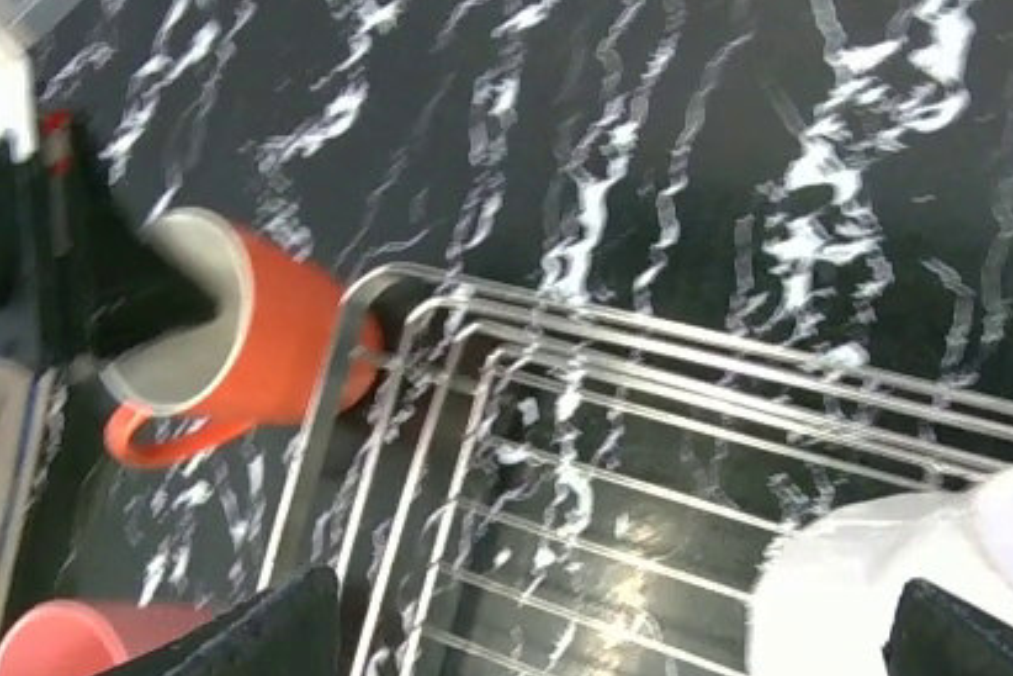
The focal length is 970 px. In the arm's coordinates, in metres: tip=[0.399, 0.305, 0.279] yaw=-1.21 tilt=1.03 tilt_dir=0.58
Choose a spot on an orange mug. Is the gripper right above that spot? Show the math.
Orange mug: pixel (242, 371)
Where the gripper would land: (766, 594)
Error right in the picture ≈ -0.217 m
Error up in the picture ≈ 0.090 m
Picture right, in the arm's axes = (cos(yaw), sin(yaw)) = (cos(-1.21), sin(-1.21)) = (0.353, -0.936)
Picture up, in the arm's axes = (-sin(yaw), cos(yaw)) = (0.936, 0.353)
Move = error right · picture right + error up · picture up = -0.217 · (0.353, -0.936) + 0.090 · (0.936, 0.353) = (0.008, 0.235) m
New position = tip + move = (0.399, 0.305) + (0.008, 0.235) = (0.407, 0.540) m
Length of the move = √(0.008² + 0.235²) = 0.235 m
Lined up (within 0.02 m)? 0.235 ≥ 0.02, so no
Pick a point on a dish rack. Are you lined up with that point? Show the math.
Dish rack: pixel (575, 482)
Where the gripper would land: (766, 594)
Error right in the picture ≈ -0.113 m
Error up in the picture ≈ 0.050 m
Picture right, in the arm's axes = (cos(yaw), sin(yaw)) = (cos(-1.21), sin(-1.21)) = (0.353, -0.936)
Picture up, in the arm's axes = (-sin(yaw), cos(yaw)) = (0.936, 0.353)
Move = error right · picture right + error up · picture up = -0.113 · (0.353, -0.936) + 0.050 · (0.936, 0.353) = (0.007, 0.123) m
New position = tip + move = (0.399, 0.305) + (0.007, 0.123) = (0.406, 0.428) m
Length of the move = √(0.007² + 0.123²) = 0.123 m
Lined up (within 0.02 m)? 0.123 ≥ 0.02, so no
